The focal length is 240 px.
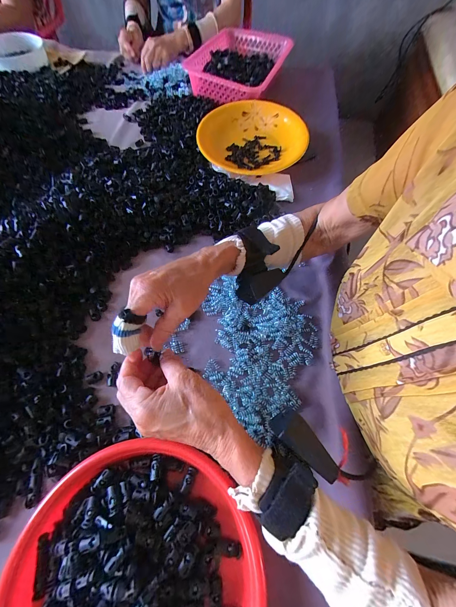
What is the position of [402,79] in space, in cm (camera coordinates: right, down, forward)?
(91.7, -117.6, 126.0)

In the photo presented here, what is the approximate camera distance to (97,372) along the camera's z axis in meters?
0.346

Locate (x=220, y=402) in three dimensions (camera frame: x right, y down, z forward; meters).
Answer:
(-0.006, 0.088, 0.214)

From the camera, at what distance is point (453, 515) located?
180 millimetres

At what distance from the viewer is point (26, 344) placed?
0.329 meters

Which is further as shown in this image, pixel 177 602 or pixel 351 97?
pixel 351 97

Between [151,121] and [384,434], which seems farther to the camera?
[151,121]

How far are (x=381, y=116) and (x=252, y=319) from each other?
1642 mm

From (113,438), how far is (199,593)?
7.05 inches

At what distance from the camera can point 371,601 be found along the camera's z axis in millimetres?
168

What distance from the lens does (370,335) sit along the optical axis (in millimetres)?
258

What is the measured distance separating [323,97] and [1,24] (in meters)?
1.178

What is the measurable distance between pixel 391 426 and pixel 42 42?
122.8cm

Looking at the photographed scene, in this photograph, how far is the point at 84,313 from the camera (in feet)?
1.248

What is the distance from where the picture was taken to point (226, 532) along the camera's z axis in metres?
0.272

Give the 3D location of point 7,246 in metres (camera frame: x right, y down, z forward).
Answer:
(-0.328, -0.084, 0.357)

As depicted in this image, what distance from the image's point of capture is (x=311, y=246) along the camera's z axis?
1.161 ft

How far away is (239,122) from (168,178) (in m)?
0.272

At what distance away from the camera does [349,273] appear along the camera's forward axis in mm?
306

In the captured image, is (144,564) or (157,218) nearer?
(144,564)

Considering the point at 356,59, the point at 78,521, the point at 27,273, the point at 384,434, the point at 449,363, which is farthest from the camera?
the point at 356,59

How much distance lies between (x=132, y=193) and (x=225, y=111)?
0.350m

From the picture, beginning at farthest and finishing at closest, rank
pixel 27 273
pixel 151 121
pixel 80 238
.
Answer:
pixel 151 121
pixel 80 238
pixel 27 273
